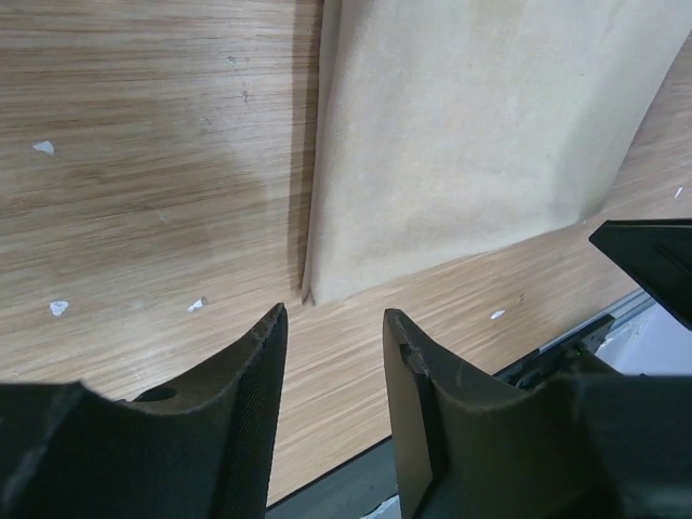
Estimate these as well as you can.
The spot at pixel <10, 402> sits 1.3 inches from the camera.
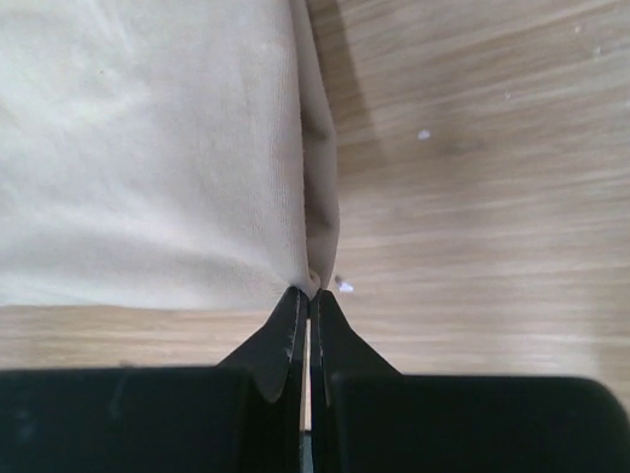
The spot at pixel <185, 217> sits 8.1 inches from the camera.
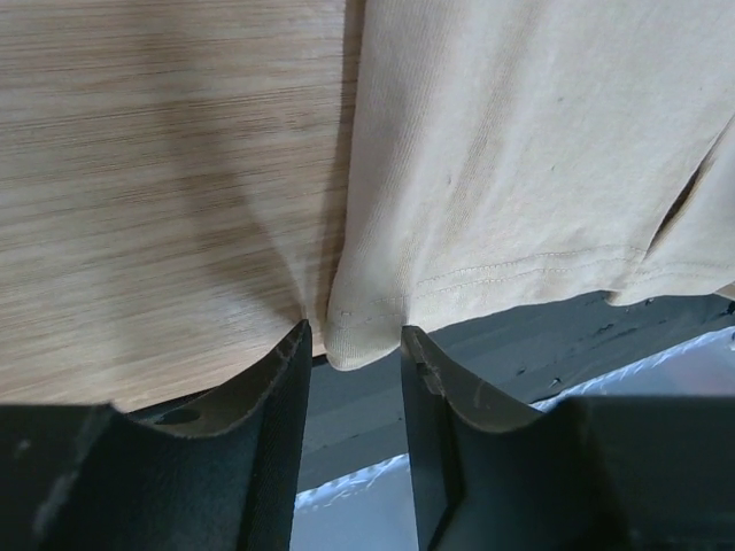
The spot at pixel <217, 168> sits 4.0 inches from the camera.
